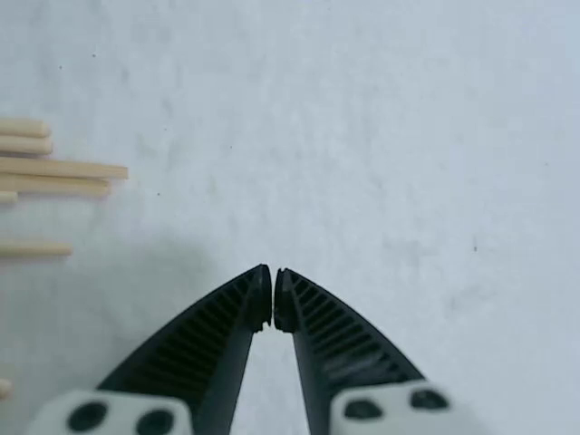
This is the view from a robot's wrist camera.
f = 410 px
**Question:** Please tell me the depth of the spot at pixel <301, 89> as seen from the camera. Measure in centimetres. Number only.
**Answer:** 18.2

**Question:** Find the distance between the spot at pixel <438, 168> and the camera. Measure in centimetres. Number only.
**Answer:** 19.8

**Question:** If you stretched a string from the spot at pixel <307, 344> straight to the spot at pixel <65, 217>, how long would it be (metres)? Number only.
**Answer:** 0.097

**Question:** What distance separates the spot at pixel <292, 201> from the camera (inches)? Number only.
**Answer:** 6.7

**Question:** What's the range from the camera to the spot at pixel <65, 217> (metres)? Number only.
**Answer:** 0.140

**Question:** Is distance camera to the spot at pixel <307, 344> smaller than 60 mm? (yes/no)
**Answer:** no

